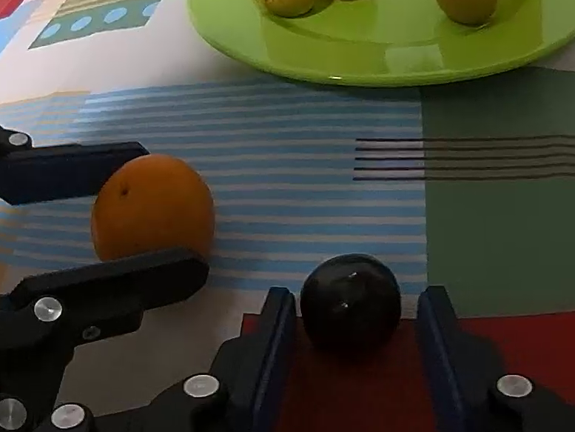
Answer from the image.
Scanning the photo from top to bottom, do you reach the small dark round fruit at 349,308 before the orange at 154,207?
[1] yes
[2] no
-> [2]
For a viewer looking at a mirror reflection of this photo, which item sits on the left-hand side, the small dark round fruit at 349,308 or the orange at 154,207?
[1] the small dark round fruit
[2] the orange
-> [1]
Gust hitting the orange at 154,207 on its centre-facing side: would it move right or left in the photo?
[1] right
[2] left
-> [2]
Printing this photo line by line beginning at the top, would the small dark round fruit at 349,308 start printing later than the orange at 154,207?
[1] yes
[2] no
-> [1]
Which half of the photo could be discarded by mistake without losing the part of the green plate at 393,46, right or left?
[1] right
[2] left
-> [2]
